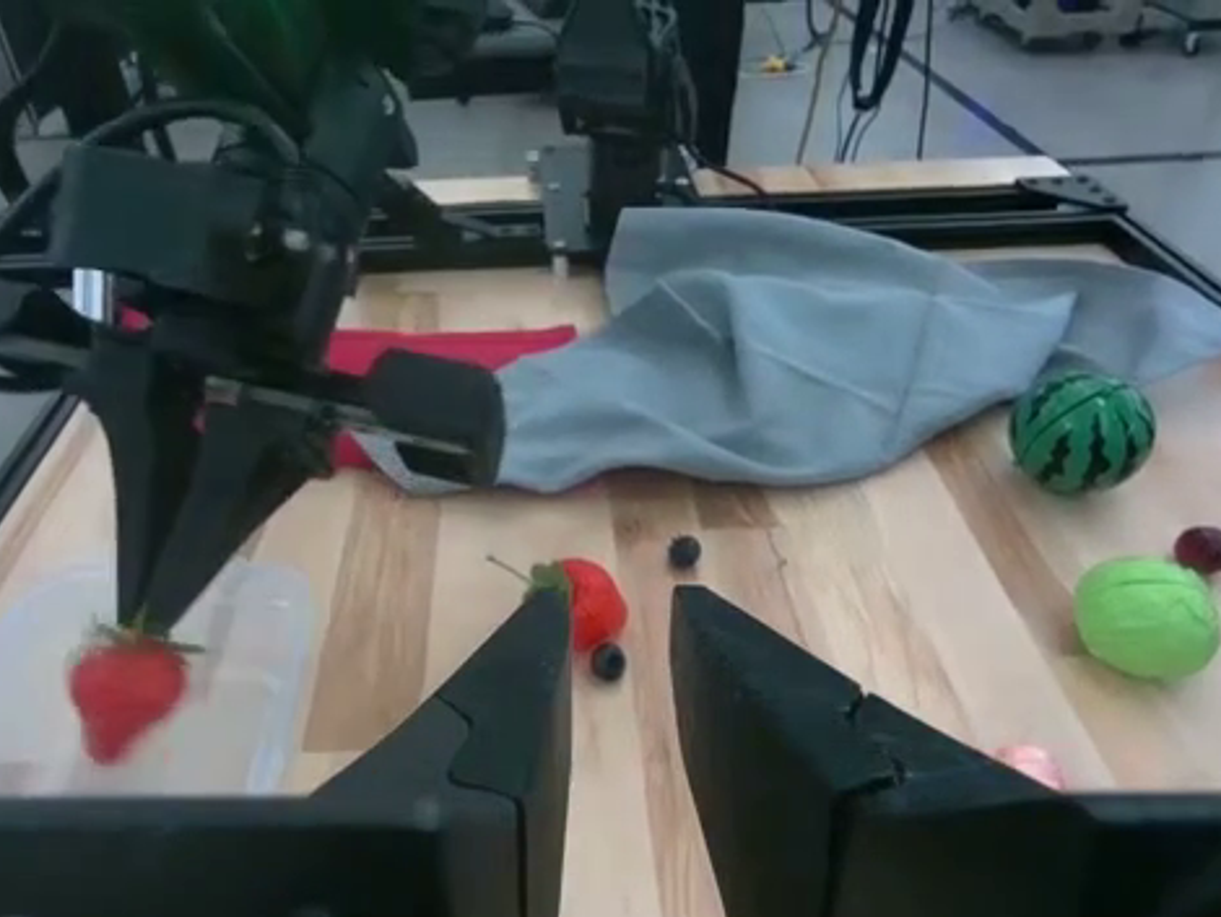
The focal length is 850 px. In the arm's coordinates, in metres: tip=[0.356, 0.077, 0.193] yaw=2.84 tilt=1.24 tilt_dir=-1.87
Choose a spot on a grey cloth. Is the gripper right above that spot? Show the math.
Grey cloth: at (806, 341)
Going straight down, the gripper lands: below the picture
Error right in the picture: about 0.143 m
Error up in the picture: about 0.361 m
Picture right, in the arm's axes = (cos(yaw), sin(yaw)) = (cos(2.84), sin(2.84)) = (-0.955, 0.297)
Picture up, in the arm's axes = (-sin(yaw), cos(yaw)) = (-0.297, -0.955)
Move = error right * picture right + error up * picture up = 0.143 * (-0.955, 0.297) + 0.361 * (-0.297, -0.955) = (-0.244, -0.302) m
Goal = tip + move = (0.356, 0.077) + (-0.244, -0.302) = (0.112, -0.225) m
Distance to move = sqrt((-0.244)^2 + (-0.302)^2) = 0.388 m
Lined up (within 0.02 m)? 0.388 >= 0.02, so no
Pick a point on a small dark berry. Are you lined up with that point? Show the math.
Small dark berry: at (609, 658)
Going straight down, the gripper lands: below the picture
Error right in the picture: about 0.016 m
Error up in the picture: about 0.150 m
Picture right, in the arm's axes = (cos(yaw), sin(yaw)) = (cos(2.84), sin(2.84)) = (-0.955, 0.297)
Picture up, in the arm's axes = (-sin(yaw), cos(yaw)) = (-0.297, -0.955)
Move = error right * picture right + error up * picture up = 0.016 * (-0.955, 0.297) + 0.150 * (-0.297, -0.955) = (-0.060, -0.138) m
Goal = tip + move = (0.356, 0.077) + (-0.060, -0.138) = (0.296, -0.061) m
Distance to move = sqrt((-0.060)^2 + (-0.138)^2) = 0.150 m
Lined up (within 0.02 m)? 0.150 >= 0.02, so no
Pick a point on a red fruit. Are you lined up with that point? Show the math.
Red fruit: at (131, 666)
Going straight down, the gripper lands: below the picture
Error right in the picture: about -0.136 m
Error up in the picture: about 0.086 m
Picture right, in the arm's axes = (cos(yaw), sin(yaw)) = (cos(2.84), sin(2.84)) = (-0.955, 0.297)
Picture up, in the arm's axes = (-sin(yaw), cos(yaw)) = (-0.297, -0.955)
Move = error right * picture right + error up * picture up = -0.136 * (-0.955, 0.297) + 0.086 * (-0.297, -0.955) = (0.104, -0.123) m
Goal = tip + move = (0.356, 0.077) + (0.104, -0.123) = (0.460, -0.046) m
Distance to move = sqrt(0.104^2 + (-0.123)^2) = 0.161 m
Lined up (within 0.02 m)? 0.161 >= 0.02, so no
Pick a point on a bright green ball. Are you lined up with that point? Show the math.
Bright green ball: at (1146, 611)
Going straight down, the gripper lands: below the picture
Error right in the picture: about 0.226 m
Error up in the picture: about 0.148 m
Picture right, in the arm's axes = (cos(yaw), sin(yaw)) = (cos(2.84), sin(2.84)) = (-0.955, 0.297)
Picture up, in the arm's axes = (-sin(yaw), cos(yaw)) = (-0.297, -0.955)
Move = error right * picture right + error up * picture up = 0.226 * (-0.955, 0.297) + 0.148 * (-0.297, -0.955) = (-0.260, -0.074) m
Goal = tip + move = (0.356, 0.077) + (-0.260, -0.074) = (0.096, 0.003) m
Distance to move = sqrt((-0.260)^2 + (-0.074)^2) = 0.270 m
Lined up (within 0.02 m)? 0.270 >= 0.02, so no
